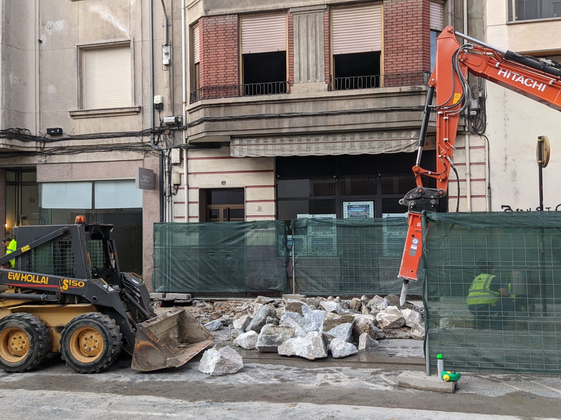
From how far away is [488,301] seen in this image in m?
5.79

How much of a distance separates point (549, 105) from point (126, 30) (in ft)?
37.1

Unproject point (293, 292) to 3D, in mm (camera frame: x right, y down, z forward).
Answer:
(286, 1851, 11771)

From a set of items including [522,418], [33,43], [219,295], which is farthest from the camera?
[33,43]

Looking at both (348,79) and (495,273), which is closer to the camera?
(495,273)

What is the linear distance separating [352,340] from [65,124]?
1081cm

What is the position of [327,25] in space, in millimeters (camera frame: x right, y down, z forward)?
(1156, -4508, 12770)

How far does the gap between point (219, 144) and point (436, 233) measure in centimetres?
886

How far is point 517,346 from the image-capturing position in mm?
5696

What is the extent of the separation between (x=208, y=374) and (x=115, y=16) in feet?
37.9

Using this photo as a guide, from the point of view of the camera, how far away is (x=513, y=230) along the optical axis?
575cm

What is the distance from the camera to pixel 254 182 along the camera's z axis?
1375cm

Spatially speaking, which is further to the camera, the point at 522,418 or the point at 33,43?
the point at 33,43

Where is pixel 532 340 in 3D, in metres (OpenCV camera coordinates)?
(2.74, 1.42, 5.67)

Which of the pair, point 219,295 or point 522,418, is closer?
point 522,418

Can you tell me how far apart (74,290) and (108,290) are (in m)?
0.44

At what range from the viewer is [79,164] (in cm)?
1479

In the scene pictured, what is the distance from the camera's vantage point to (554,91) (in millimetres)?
7463

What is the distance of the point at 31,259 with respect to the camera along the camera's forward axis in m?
7.13

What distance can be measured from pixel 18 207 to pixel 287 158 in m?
8.59

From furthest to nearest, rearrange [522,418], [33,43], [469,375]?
[33,43], [469,375], [522,418]

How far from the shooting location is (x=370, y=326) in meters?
8.31

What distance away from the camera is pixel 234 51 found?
13240 mm
